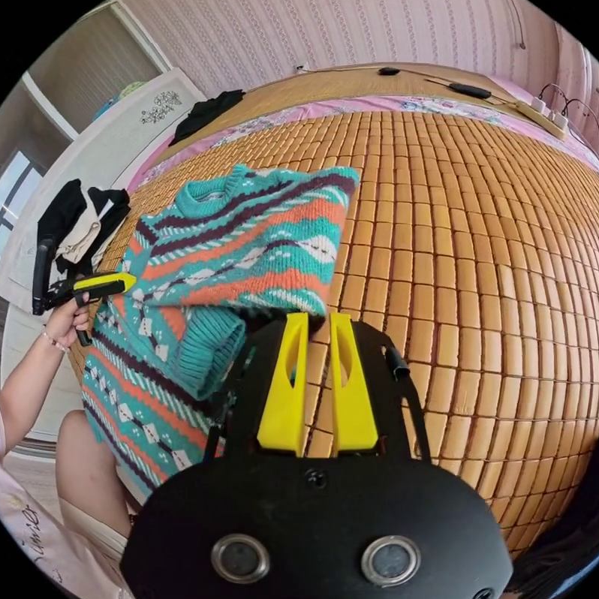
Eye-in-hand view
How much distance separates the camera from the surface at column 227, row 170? 46.2 centimetres
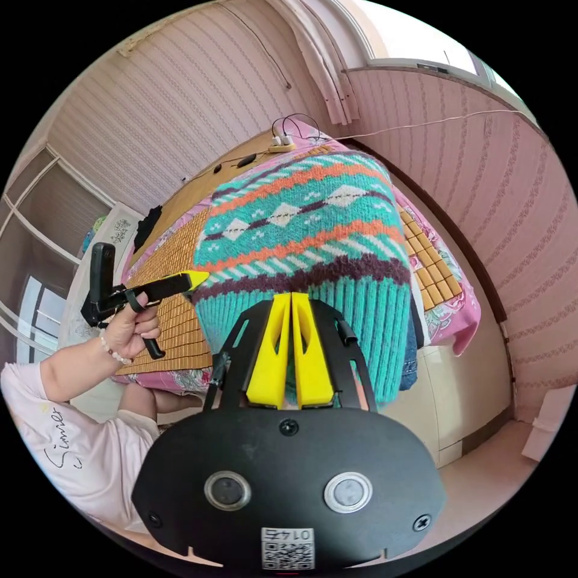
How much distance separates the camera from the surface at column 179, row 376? 49.1 centimetres
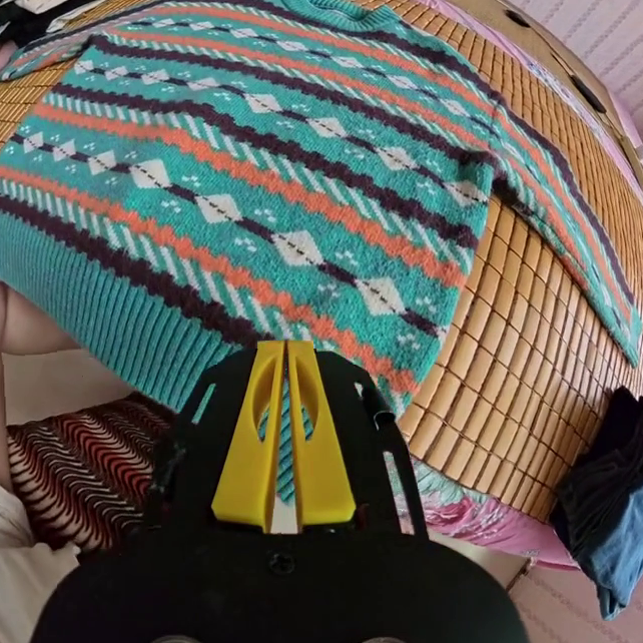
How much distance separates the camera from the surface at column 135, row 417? 46.3 centimetres
